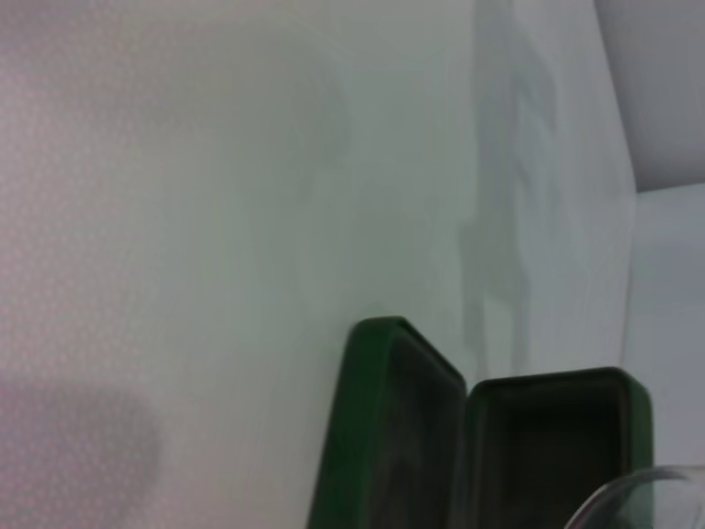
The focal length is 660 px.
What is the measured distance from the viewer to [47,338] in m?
0.108

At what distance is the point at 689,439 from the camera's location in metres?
0.409

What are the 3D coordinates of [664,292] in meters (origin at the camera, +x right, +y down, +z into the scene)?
(0.224, 0.019, 0.495)

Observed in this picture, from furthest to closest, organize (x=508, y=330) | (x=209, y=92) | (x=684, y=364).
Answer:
1. (x=684, y=364)
2. (x=508, y=330)
3. (x=209, y=92)

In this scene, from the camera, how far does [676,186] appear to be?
573mm

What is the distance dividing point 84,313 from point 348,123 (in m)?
0.105

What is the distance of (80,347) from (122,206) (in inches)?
1.06

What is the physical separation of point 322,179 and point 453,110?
10.4 cm

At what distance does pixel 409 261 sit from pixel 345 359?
0.053m

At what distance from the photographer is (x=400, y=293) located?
21.5cm

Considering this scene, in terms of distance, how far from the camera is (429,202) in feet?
0.786

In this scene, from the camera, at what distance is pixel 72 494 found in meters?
0.110

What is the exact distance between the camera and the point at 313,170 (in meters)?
0.178

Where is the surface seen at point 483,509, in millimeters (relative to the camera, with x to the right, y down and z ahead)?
(37, 73, 202)

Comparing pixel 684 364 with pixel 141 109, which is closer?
pixel 141 109

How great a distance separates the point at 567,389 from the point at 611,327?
280 mm

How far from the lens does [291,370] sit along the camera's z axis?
0.163 meters

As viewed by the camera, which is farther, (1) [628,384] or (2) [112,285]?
(1) [628,384]

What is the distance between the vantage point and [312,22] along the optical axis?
183 millimetres

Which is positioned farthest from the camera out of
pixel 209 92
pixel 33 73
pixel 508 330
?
pixel 508 330

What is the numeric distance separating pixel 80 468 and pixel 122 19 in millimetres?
81

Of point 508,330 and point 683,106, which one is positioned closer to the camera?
point 508,330

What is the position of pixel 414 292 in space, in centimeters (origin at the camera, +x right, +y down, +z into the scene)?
(1.8, 0.9, 22.4)
